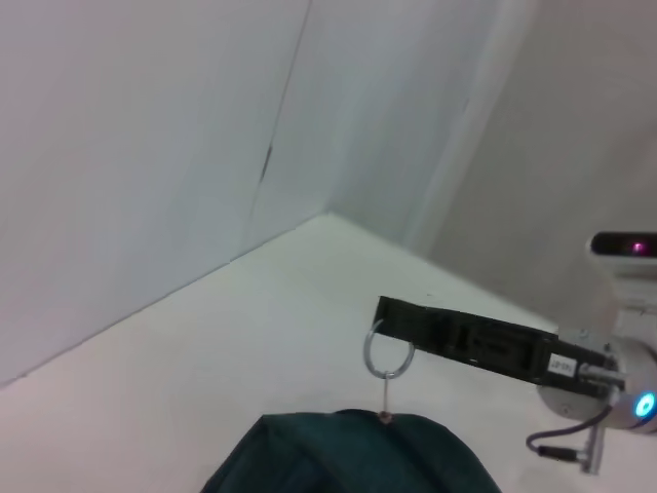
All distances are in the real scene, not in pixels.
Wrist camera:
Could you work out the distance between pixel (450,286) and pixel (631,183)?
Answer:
0.832 m
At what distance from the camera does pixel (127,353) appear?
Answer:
0.543 m
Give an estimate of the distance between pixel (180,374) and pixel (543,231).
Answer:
1.184 m
